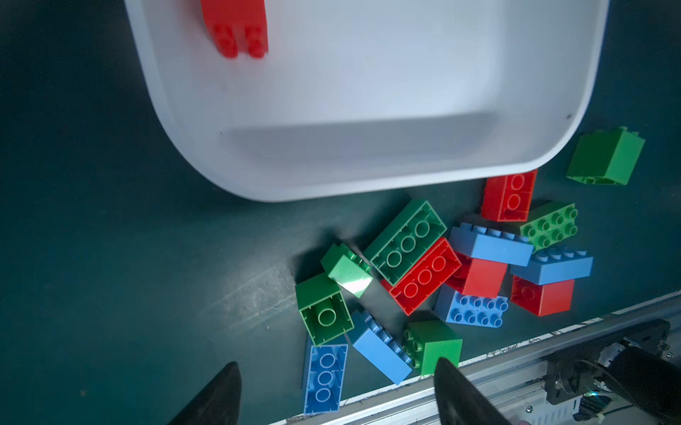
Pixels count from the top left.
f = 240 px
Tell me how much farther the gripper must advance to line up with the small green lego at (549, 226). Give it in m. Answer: 0.137
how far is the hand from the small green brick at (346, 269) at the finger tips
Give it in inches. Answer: 3.4
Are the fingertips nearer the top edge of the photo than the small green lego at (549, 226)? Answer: no
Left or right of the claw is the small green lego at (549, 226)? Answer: right
